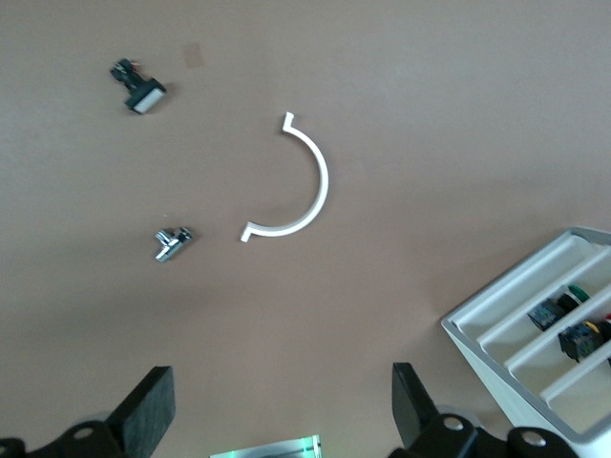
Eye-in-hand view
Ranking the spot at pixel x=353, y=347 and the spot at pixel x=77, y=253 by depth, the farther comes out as the spot at pixel x=353, y=347.
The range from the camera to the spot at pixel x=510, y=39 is 0.544 m.
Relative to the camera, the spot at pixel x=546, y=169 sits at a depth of 0.596 m.
